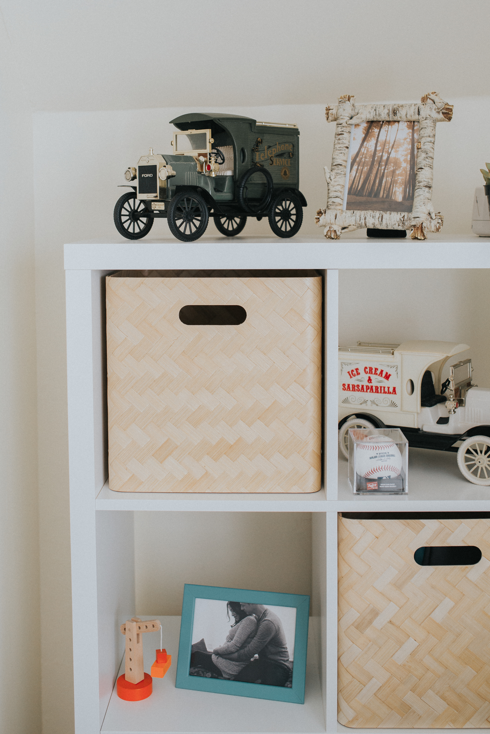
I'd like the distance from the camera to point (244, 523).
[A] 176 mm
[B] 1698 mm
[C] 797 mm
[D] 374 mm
[B] 1698 mm
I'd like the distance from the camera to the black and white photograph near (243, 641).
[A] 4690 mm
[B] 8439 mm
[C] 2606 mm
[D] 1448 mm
[D] 1448 mm
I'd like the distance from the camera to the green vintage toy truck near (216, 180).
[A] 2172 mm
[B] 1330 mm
[B] 1330 mm
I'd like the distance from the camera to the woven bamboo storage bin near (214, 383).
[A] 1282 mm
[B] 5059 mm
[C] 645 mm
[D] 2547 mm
[A] 1282 mm
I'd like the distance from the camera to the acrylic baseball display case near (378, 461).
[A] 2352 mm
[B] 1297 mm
[B] 1297 mm
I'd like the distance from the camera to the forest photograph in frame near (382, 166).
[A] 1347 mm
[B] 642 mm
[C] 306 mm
[A] 1347 mm
